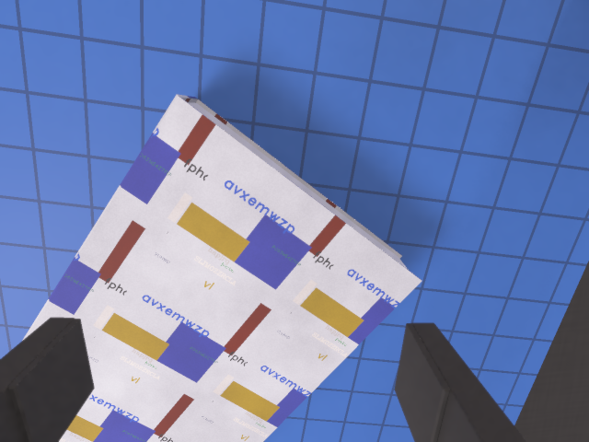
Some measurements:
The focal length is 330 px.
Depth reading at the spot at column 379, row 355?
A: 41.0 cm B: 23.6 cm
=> B: 23.6 cm
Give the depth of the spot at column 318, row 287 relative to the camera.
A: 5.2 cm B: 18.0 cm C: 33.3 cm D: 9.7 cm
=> B: 18.0 cm
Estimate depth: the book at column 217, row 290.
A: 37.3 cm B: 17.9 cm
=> B: 17.9 cm
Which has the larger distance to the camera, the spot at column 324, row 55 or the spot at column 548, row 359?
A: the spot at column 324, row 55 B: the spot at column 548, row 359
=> B: the spot at column 548, row 359
